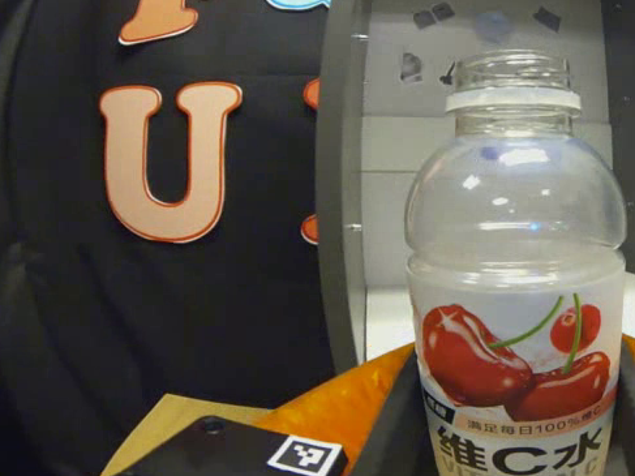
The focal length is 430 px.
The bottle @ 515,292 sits 86 mm from the camera.
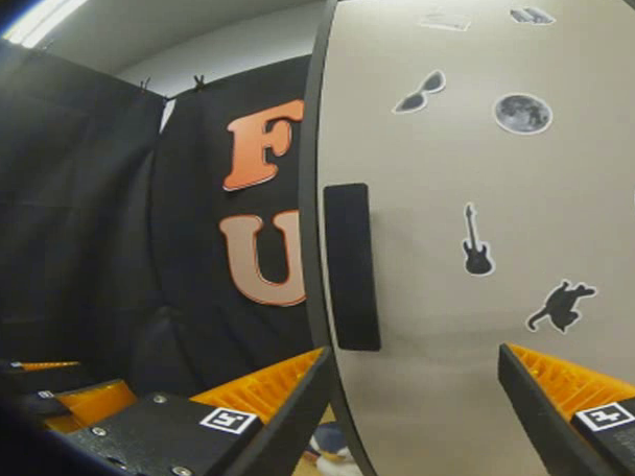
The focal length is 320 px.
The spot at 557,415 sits 55 mm from the camera.
